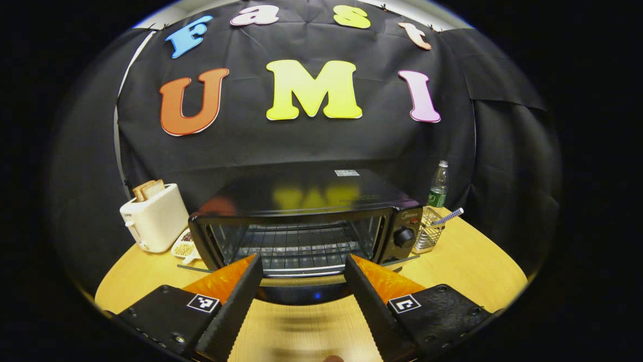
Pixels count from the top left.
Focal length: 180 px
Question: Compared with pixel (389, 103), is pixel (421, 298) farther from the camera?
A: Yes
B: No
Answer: B

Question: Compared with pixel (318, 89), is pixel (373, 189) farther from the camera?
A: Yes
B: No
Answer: B

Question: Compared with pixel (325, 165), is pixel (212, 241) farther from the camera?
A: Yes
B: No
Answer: B

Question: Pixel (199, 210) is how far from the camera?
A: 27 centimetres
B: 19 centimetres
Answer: B

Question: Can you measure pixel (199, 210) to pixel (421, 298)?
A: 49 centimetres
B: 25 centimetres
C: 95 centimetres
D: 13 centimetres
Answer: B

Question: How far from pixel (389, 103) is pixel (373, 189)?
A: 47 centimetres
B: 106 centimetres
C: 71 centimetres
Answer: A

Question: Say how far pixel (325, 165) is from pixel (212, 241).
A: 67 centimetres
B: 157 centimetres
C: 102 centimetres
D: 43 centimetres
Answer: D

